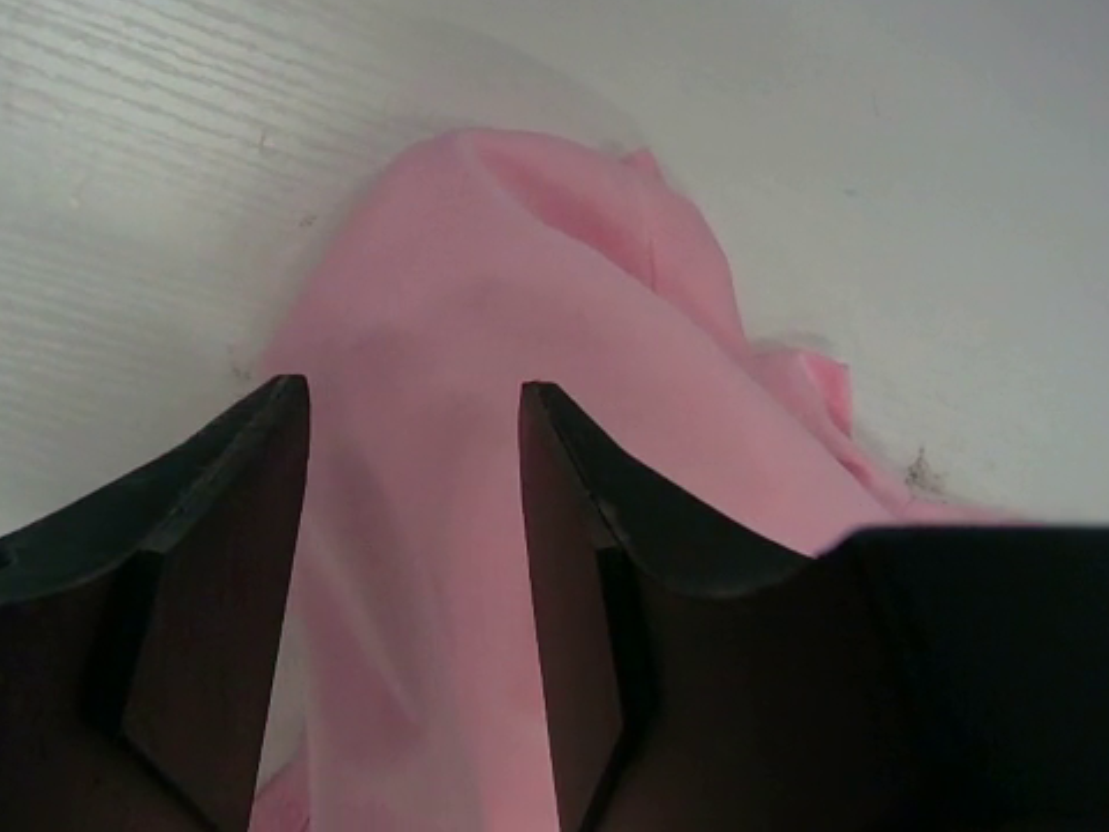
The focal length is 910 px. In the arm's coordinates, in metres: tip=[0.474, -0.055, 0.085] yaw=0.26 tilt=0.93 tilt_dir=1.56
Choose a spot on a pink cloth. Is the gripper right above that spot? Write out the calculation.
Pink cloth: pixel (509, 260)
Where the gripper would land: (332, 370)
Gap right in the image ≈ 0.045 m
Gap up in the image ≈ 0.026 m
Image right, in the arm's axes = (cos(yaw), sin(yaw)) = (cos(0.26), sin(0.26)) = (0.966, 0.257)
Image up, in the arm's axes = (-sin(yaw), cos(yaw)) = (-0.257, 0.966)
Move = gap right * image right + gap up * image up = 0.045 * (0.966, 0.257) + 0.026 * (-0.257, 0.966) = (0.037, 0.037) m
Target = tip + move = (0.474, -0.055) + (0.037, 0.037) = (0.511, -0.018) m
Length of the move = sqrt(0.037^2 + 0.037^2) = 0.052 m
Lined up (within 0.02 m)? 0.052 >= 0.02, so no
